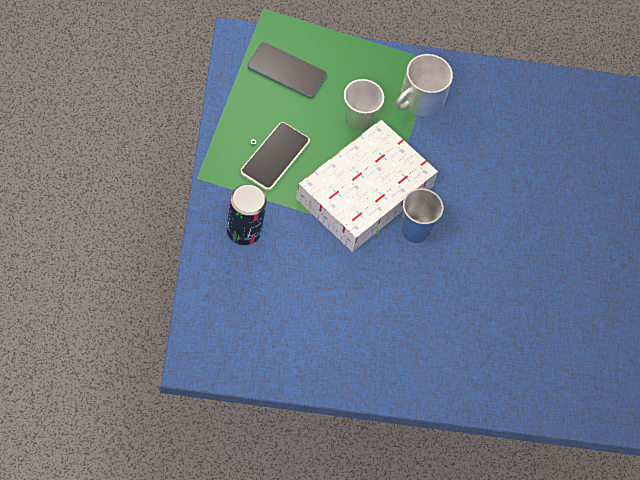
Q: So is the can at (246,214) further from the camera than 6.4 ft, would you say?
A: Yes
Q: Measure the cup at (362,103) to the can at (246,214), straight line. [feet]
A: 1.3
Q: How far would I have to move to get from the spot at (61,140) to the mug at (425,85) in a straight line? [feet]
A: 3.2
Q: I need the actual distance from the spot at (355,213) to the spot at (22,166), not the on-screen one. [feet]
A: 3.5
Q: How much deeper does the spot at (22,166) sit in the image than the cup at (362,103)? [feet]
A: 1.9
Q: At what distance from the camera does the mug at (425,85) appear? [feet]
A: 12.0
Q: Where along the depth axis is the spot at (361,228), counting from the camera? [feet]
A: 11.2
